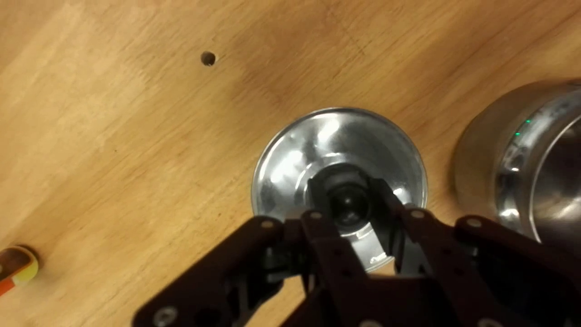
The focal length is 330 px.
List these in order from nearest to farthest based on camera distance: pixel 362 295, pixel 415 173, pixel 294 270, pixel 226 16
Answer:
pixel 362 295, pixel 294 270, pixel 415 173, pixel 226 16

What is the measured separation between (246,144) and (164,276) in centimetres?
12.1

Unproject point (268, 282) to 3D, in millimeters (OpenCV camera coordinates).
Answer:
(-8, 41, 118)

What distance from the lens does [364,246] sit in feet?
0.60

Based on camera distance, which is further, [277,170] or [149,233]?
[149,233]

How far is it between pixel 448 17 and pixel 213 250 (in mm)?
208

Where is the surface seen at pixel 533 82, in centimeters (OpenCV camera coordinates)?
(15.7, -5.4, 21.8)

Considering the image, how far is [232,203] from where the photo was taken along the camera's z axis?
0.24 m

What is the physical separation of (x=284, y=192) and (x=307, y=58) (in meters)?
0.10

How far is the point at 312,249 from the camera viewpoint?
10.0 cm

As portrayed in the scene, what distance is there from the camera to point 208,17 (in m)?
0.22

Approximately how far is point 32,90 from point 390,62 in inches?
9.50

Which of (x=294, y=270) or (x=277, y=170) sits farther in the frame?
(x=277, y=170)

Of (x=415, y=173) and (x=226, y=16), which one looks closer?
(x=415, y=173)

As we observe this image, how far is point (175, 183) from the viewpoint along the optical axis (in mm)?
239

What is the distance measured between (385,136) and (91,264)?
0.23m

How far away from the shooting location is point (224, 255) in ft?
0.33

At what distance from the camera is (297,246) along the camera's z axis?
0.12m

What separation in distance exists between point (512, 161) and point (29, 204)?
315 mm

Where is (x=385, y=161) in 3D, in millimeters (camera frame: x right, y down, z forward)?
(50, -2, 179)

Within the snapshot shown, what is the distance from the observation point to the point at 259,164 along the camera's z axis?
18.6 centimetres

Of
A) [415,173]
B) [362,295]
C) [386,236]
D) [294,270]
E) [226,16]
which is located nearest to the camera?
[362,295]

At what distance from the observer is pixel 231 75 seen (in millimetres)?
223
